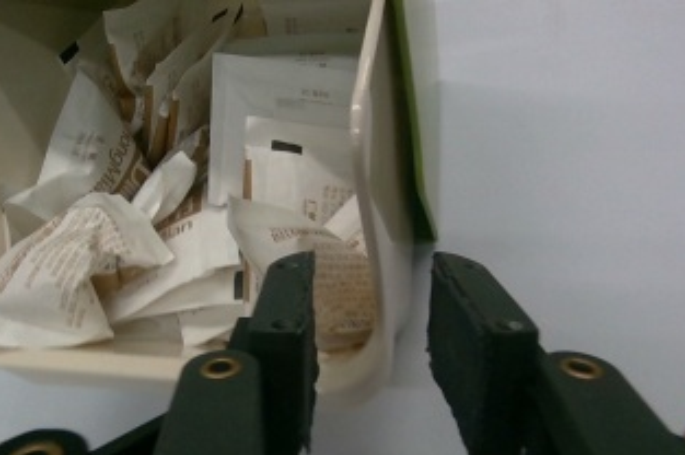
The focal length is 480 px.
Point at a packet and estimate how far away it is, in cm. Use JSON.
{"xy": [29, 305], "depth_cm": 13.7}
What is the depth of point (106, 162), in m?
0.175
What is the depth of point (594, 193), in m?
0.201
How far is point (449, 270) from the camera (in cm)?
9.6
